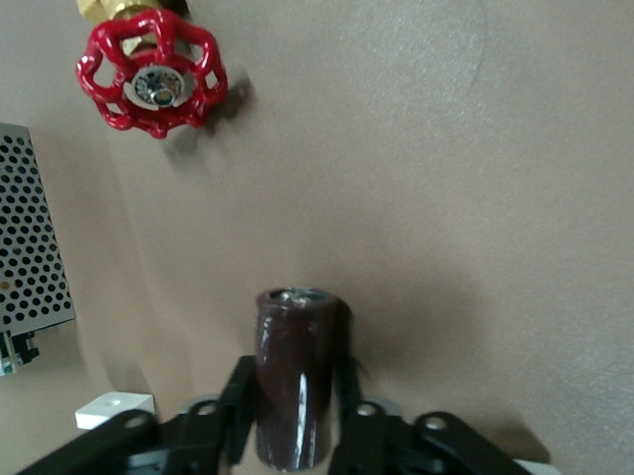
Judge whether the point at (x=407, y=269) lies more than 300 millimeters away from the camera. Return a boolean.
false

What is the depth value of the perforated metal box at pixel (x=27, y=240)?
About 200 millimeters.

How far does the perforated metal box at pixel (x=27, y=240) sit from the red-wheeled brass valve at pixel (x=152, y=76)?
roughly 125 millimeters

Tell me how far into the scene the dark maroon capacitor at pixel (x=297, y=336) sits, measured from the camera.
Roughly 133 millimeters.

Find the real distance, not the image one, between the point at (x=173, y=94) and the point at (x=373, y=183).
Roughly 80 millimeters in a straight line.

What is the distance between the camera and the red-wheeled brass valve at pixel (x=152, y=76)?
Somewhere near 136 millimeters.

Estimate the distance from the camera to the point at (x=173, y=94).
Somewhere near 144 millimeters.

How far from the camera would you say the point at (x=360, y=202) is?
It's about 150 millimeters away.

